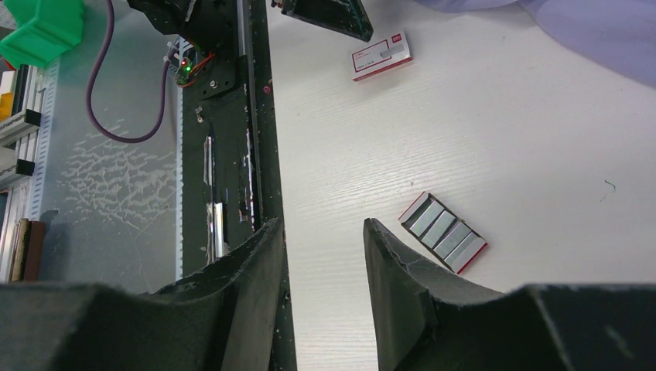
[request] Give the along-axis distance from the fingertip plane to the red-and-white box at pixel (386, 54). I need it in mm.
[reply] 277
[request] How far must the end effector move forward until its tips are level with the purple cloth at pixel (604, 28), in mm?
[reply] 191
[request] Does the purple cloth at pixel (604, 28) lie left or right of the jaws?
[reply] right
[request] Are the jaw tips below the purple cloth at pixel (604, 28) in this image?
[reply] yes
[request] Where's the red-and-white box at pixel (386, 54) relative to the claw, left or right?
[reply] right
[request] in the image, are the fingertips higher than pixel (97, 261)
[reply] yes
